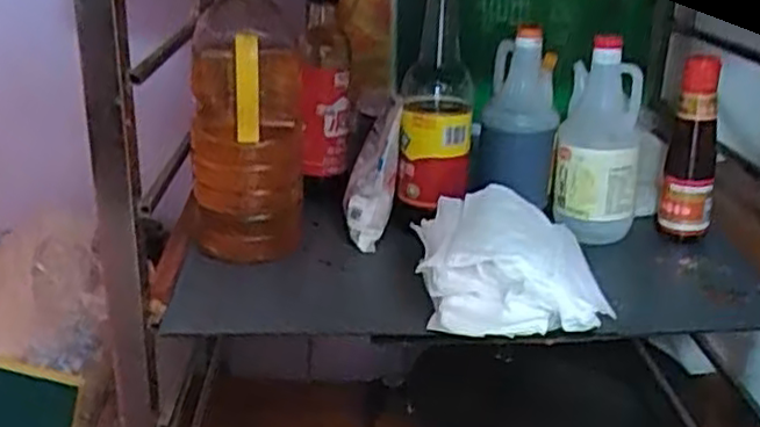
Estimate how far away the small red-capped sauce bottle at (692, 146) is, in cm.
84.1
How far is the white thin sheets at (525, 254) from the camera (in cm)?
74.4
